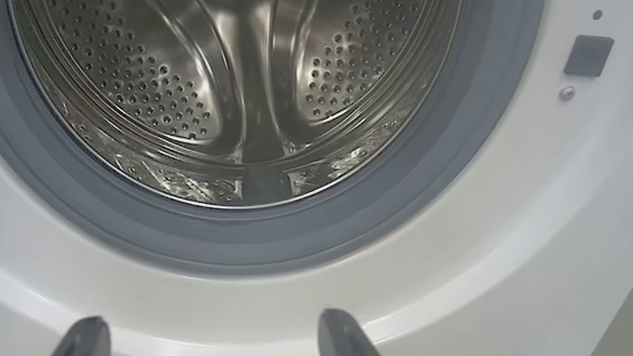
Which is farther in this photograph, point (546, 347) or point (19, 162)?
point (546, 347)

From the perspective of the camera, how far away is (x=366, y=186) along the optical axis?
380 millimetres

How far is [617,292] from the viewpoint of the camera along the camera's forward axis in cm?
40.6

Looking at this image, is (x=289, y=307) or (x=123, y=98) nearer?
(x=289, y=307)

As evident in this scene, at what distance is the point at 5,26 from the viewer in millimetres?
296

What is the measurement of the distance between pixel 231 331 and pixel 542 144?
0.817ft

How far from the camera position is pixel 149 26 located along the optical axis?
590 millimetres

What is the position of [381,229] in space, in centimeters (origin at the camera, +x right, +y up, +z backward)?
(4.3, -3.6, -37.2)

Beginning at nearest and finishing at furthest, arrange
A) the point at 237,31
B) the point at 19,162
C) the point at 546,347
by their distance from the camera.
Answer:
the point at 19,162, the point at 546,347, the point at 237,31

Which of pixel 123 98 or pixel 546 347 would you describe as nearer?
pixel 546 347

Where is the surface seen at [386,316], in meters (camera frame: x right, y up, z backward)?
(0.052, -0.104, -0.402)

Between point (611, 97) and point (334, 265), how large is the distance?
196 mm

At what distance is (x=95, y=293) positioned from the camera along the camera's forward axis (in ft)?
1.188

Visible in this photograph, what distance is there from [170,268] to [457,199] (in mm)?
202

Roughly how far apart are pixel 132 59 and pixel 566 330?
510 mm

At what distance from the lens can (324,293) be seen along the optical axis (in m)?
0.393

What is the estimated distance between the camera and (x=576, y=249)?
0.380 metres

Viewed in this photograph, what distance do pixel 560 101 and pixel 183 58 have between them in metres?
0.409

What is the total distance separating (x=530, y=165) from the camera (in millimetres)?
364

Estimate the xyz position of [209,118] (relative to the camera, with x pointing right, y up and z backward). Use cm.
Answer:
(-13.1, 7.3, -64.9)

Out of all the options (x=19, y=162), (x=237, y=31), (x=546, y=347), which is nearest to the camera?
(x=19, y=162)

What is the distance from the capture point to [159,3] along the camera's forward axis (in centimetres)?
57.4
